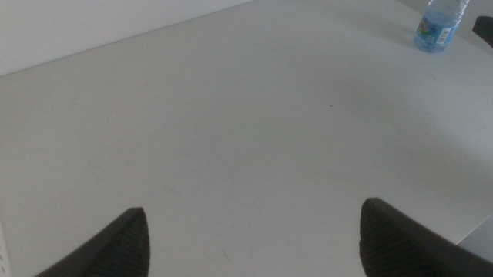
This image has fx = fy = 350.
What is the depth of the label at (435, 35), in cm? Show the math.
Actual span ≈ 3.5 cm
Edge pixels: (433, 43), (438, 24)
Apparent span = √((438 − 433)² + (43 − 24)²) = 20 px
Distance = focal length × actual span / apparent span = 350 × 3.5 / 20 = 61.2 cm
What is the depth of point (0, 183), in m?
0.455
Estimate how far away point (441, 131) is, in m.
0.540
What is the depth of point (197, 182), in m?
0.466
